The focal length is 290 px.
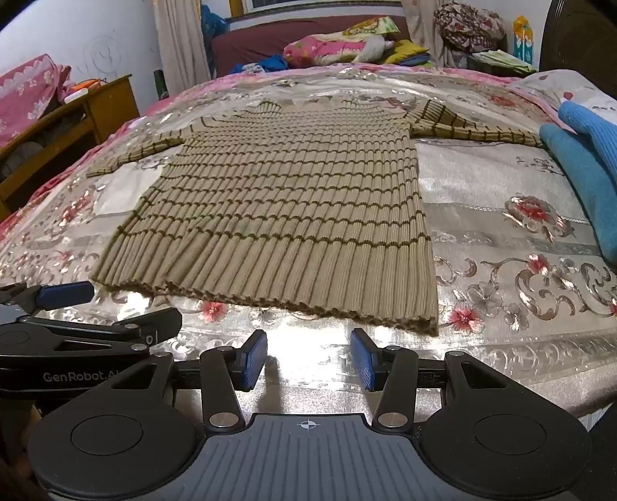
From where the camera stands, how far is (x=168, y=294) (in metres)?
0.226

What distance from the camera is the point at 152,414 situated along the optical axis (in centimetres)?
5.2

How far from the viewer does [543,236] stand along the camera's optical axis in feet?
0.722

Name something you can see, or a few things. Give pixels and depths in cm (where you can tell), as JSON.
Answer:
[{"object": "sweater", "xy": [285, 216], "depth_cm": 26.3}, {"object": "shiny silver floral cover", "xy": [501, 239], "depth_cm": 22.2}, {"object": "blue garment", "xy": [579, 162]}]

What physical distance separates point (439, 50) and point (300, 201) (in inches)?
85.10

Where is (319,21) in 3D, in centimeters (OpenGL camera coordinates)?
(7.4, 187.4, -161.2)

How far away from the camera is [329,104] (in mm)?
527

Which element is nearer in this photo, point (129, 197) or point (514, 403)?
point (514, 403)

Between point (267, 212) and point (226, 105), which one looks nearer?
point (267, 212)

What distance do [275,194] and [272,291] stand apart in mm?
128

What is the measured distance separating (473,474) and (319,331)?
0.496 feet

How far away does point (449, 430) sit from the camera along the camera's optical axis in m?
0.049

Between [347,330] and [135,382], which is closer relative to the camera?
[135,382]

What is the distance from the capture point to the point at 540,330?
0.155 m

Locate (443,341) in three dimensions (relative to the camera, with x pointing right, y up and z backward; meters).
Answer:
(0.086, -0.048, -0.167)

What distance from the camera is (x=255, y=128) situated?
45.9 centimetres

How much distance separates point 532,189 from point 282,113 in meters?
0.457

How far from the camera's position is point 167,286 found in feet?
0.740
